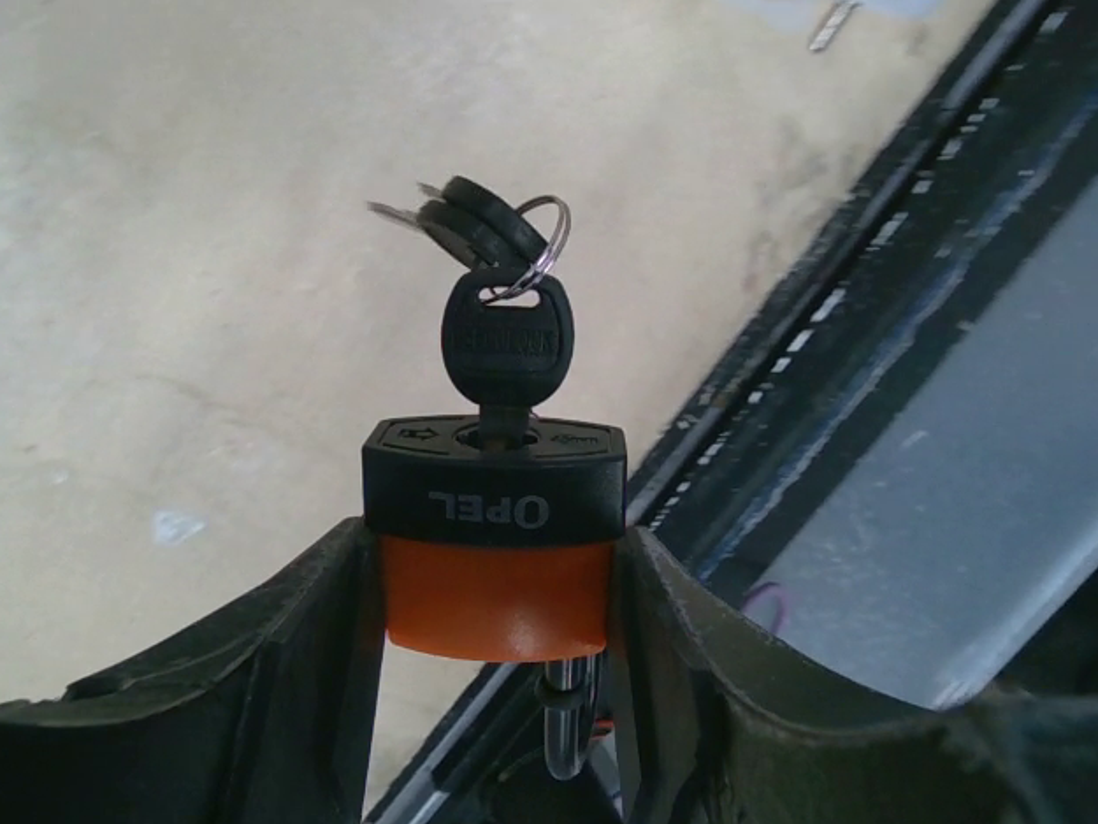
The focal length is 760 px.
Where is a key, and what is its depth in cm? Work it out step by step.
Location: (505, 338)
Edges: (443, 358), (570, 358)
Apparent size = 570 − 443 = 127 px
True size ≈ 2.1 cm
Depth = focal length × true size / apparent size = 760 × 2.1 / 127 = 12.6 cm
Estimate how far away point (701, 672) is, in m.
0.076
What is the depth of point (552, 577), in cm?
12.9
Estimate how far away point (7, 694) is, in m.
0.276
